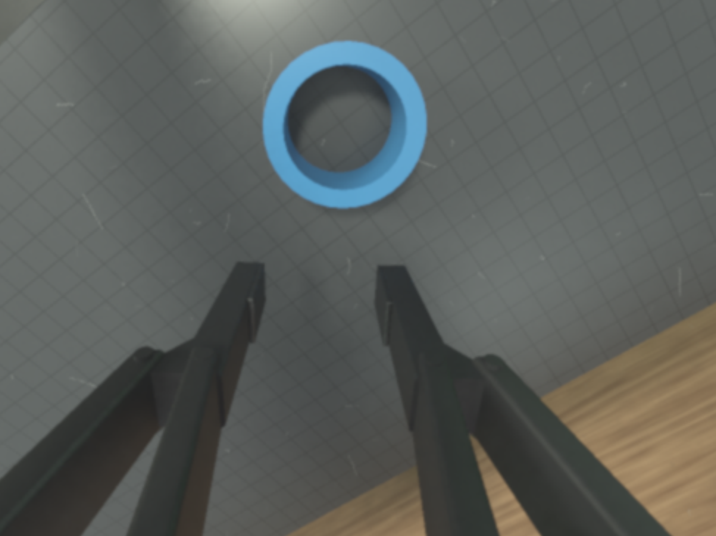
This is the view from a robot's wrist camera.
1. If I wanted my jaws lined up with the roll of tape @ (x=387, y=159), how far would I slide sideways (millimeters)? Answer in JSON. Use signs: + is right.
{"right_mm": 44}
2. If I wanted my jaws lined up with point (x=521, y=256), how far would I slide sideways (millimeters)? Answer in JSON. Use signs: + is right.
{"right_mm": 165}
3. If I wanted my jaws lined up with point (x=258, y=226), how far would I slide sideways (millimeters)? Answer in JSON. Count right as positive.
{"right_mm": -51}
4. If I wanted my jaws lined up with point (x=260, y=386), how far would I slide sideways (millimeters)? Answer in JSON. Use signs: + is right.
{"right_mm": -58}
5. What vertical offset, in the gripper frame, lies between the roll of tape and the gripper's approach axis (millimeters)? Answer in JSON. Use signs: + is down.
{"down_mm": -24}
6. How much should the hand move up or down, in its own frame, to line up with point (x=260, y=386) (millimeters)? Answer in JSON. Use signs: + is down.
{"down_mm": 196}
7. How far ahead of your fingertips is the roll of tape, counting only the way the gripper faces (millimeters)? Answer in JSON.
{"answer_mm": 127}
